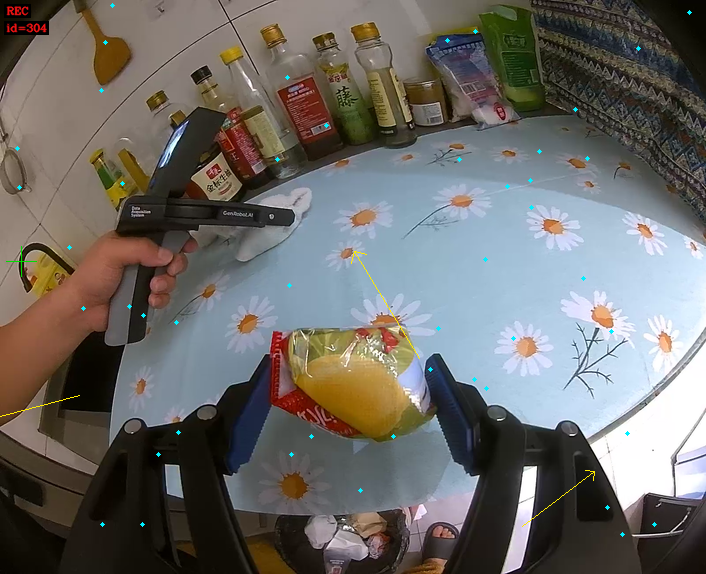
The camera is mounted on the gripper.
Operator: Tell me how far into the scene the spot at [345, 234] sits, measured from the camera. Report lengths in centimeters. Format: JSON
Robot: {"value_cm": 27.3}
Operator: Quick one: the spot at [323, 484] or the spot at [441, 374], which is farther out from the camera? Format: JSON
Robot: {"value": "spot at [323, 484]"}
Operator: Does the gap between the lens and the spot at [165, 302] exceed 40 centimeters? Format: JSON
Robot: {"value": false}
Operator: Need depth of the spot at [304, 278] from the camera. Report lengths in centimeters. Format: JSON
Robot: {"value_cm": 25.5}
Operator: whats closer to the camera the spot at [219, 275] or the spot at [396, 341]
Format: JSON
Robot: {"value": "spot at [396, 341]"}
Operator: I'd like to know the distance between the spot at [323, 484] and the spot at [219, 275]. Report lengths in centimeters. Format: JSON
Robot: {"value_cm": 26.7}
